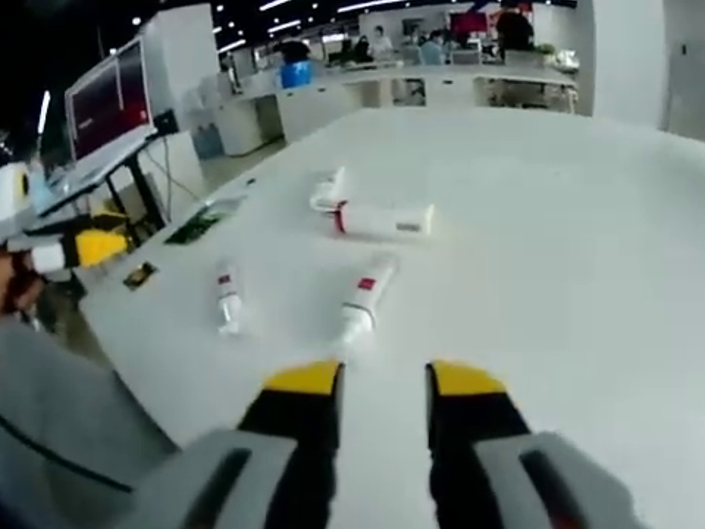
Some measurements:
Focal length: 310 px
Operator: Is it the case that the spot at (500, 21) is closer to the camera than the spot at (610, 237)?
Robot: No
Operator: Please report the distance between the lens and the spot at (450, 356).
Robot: Approx. 24.3 centimeters
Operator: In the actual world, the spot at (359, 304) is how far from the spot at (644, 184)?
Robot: Approx. 56.9 centimeters
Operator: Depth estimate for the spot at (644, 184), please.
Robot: Approx. 36.7 centimeters
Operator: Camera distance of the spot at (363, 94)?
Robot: Approx. 271.5 centimeters
